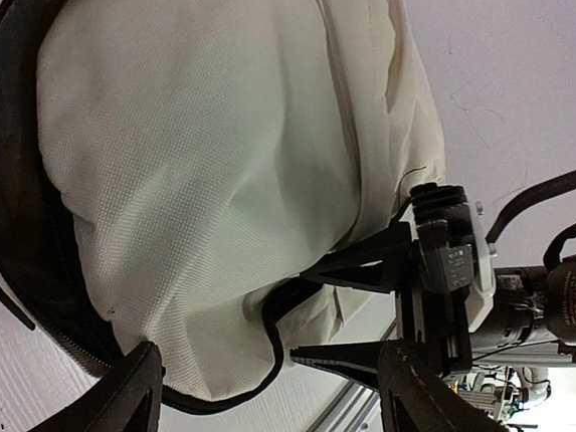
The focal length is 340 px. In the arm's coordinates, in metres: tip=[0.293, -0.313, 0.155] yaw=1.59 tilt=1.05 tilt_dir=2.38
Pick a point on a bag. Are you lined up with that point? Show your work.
Bag: at (213, 131)
Going straight down, the gripper lands at: (181, 332)
Error right in the picture ≈ 0.002 m
Error up in the picture ≈ 0.080 m
Picture right, in the arm's axes = (cos(yaw), sin(yaw)) = (cos(1.59), sin(1.59)) = (-0.019, 1.000)
Picture up, in the arm's axes = (-sin(yaw), cos(yaw)) = (-1.000, -0.019)
Move = error right × picture right + error up × picture up = 0.002 × (-0.019, 1.000) + 0.080 × (-1.000, -0.019) = (-0.080, 0.000) m
New position = tip + move = (0.293, -0.313) + (-0.080, 0.000) = (0.213, -0.313) m
Distance to move = √((-0.080)² + 0.000²) = 0.080 m
Lined up (within 0.02 m)? 0.080 ≥ 0.02, so no
